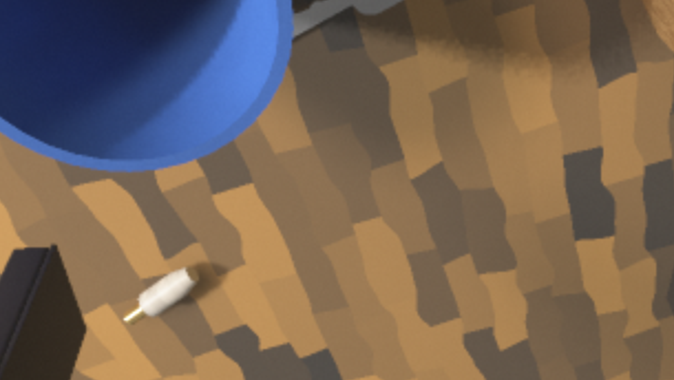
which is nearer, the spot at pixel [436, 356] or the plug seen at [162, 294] The plug seen at [162, 294] is nearer the lens.
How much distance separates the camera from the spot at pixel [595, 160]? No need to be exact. It's roughly 29 centimeters from the lens.
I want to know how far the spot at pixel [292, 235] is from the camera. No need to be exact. 30 centimeters, roughly.
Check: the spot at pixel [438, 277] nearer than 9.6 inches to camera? nope
